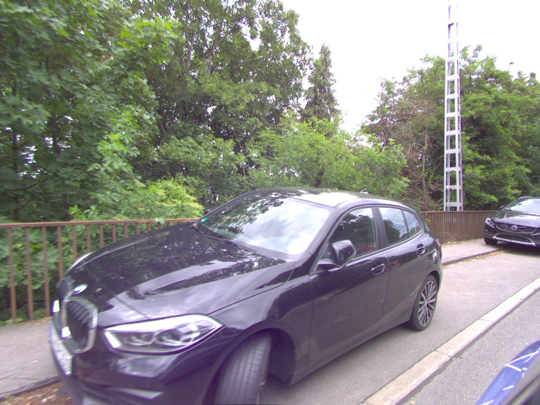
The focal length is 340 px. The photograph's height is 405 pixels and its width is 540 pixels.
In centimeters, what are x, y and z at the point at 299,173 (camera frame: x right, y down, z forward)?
(89, -85, 1031)

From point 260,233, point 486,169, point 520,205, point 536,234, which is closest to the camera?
point 260,233

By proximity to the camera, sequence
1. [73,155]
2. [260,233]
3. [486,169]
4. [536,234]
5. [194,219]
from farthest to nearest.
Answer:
1. [486,169]
2. [536,234]
3. [73,155]
4. [260,233]
5. [194,219]

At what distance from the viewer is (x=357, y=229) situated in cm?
340

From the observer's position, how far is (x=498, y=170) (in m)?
16.8

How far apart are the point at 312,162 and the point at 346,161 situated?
1328mm

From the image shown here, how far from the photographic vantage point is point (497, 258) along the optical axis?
8.42 metres

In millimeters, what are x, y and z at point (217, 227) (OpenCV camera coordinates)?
(-554, 254, 3459)

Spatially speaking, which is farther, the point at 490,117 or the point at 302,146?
the point at 490,117

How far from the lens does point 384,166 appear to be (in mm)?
12256

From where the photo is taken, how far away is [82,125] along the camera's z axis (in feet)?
15.8

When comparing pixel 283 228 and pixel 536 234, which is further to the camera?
pixel 536 234

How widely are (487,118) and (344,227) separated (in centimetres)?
1666

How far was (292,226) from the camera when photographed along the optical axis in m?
4.14

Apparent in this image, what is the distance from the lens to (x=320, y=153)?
10.1 meters

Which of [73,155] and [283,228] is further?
[73,155]

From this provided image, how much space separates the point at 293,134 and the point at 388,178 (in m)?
4.94

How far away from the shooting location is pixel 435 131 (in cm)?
1828

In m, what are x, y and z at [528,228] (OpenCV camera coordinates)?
(6.95, 0.67, 9.55)

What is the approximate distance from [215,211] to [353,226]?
4.64 feet

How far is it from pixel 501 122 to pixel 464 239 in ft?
34.1

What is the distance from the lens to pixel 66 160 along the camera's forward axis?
5070mm

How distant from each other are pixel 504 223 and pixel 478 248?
1332 mm
